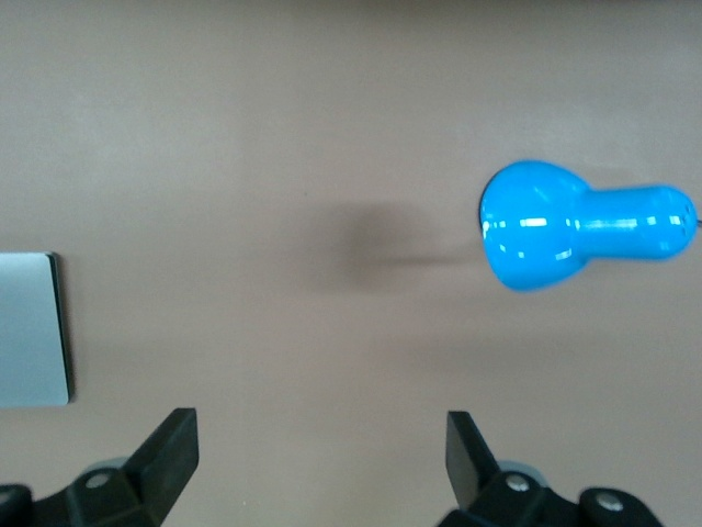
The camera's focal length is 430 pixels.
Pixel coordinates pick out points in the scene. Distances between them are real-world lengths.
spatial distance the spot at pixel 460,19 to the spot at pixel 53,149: 55.2 cm
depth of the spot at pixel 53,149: 53.8 cm
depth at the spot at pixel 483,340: 62.1 cm
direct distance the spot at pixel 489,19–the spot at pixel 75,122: 55.2 cm
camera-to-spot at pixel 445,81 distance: 56.1 cm
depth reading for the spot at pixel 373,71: 55.2 cm
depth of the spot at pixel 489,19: 55.3 cm
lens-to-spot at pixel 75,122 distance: 53.5 cm
